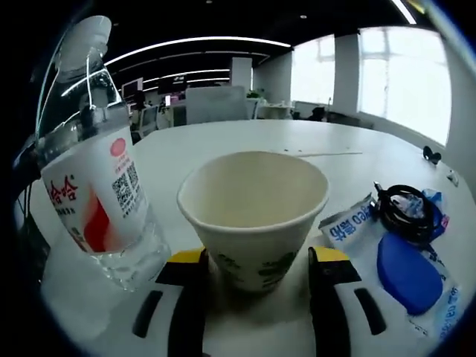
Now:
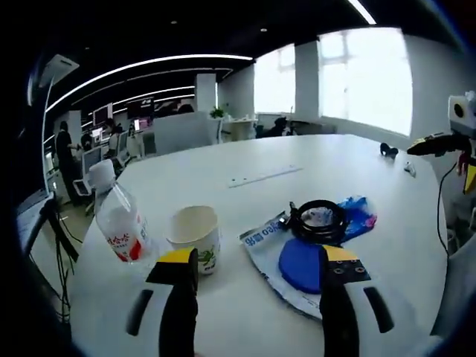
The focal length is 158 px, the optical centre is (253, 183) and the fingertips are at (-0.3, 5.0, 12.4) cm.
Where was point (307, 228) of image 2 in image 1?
[403, 219]
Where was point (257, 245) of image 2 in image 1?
[349, 238]
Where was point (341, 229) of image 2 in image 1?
[431, 225]
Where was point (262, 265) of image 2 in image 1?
[360, 269]
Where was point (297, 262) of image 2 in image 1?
[401, 268]
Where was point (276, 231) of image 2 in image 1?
[367, 220]
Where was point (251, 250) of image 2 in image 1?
[340, 246]
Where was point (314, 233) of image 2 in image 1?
[415, 227]
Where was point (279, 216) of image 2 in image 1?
[367, 198]
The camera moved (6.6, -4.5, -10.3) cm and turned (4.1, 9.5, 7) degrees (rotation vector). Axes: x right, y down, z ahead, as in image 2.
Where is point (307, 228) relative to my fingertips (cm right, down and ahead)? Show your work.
In image 1: (403, 219)
Lens distortion: too large to triangulate
Depth by eye ≈ 24.3 cm
Right of the camera ≈ 9.0 cm
Down from the camera ≈ 7.5 cm
From the fingertips = (right, down, depth) - fingertips = (9.0, 7.5, 24.3) - (-0.3, 5.0, 12.4) = (9.3, 2.5, 11.9) cm
Between the fingers? no
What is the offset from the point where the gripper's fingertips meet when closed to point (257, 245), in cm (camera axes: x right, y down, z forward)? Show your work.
In image 1: (349, 238)
Lens distortion: too large to triangulate
Depth by eye ≈ 23.1 cm
Right of the camera ≈ 0.7 cm
Down from the camera ≈ 9.5 cm
From the fingertips = (right, down, depth) - fingertips = (0.7, 9.5, 23.1) - (-0.3, 5.0, 12.4) = (1.0, 4.5, 10.7) cm
Between the fingers? no
